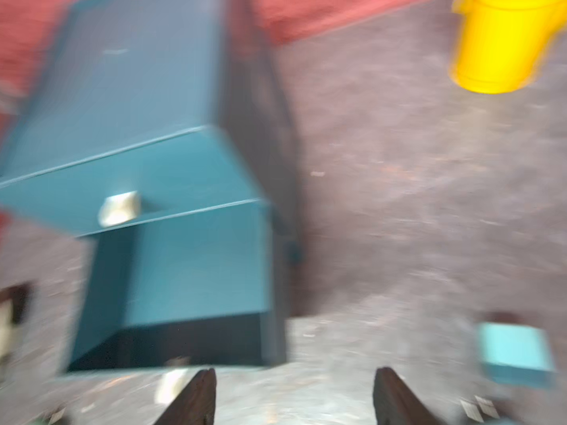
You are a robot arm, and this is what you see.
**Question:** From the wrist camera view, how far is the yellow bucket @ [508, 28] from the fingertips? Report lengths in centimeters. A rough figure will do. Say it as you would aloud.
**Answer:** Thirty-nine centimetres.

